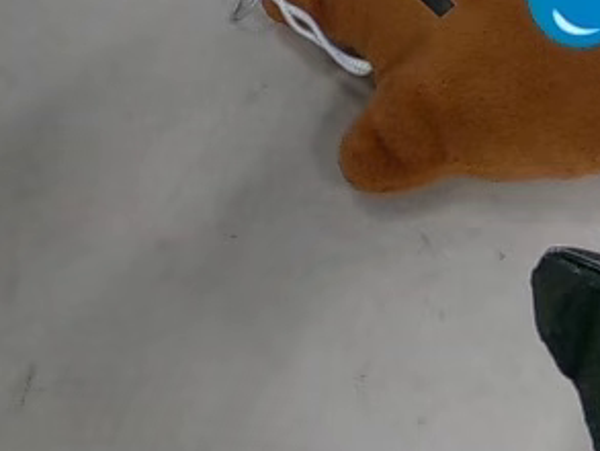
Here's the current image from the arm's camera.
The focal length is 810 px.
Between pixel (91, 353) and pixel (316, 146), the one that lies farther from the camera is pixel (316, 146).
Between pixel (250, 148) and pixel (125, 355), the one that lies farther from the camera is pixel (250, 148).
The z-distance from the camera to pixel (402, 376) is 193 mm.
